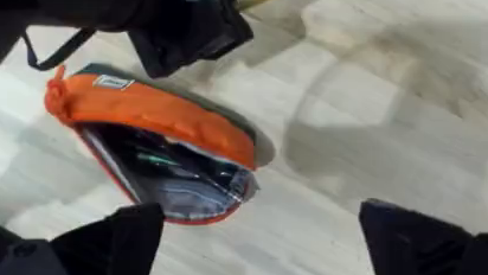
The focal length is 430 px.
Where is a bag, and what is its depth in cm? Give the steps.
Pixel: (175, 178)
Edges: (125, 193), (171, 92)
Apparent span = sqrt((171 - 125)^2 + (193 - 92)^2) = 111 px
Actual span ≈ 10.8 cm
Distance = focal length * actual span / apparent span = 430 * 10.8 / 111 = 41.8 cm
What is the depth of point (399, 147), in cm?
44.2
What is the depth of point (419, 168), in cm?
44.3
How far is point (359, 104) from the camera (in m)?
0.438
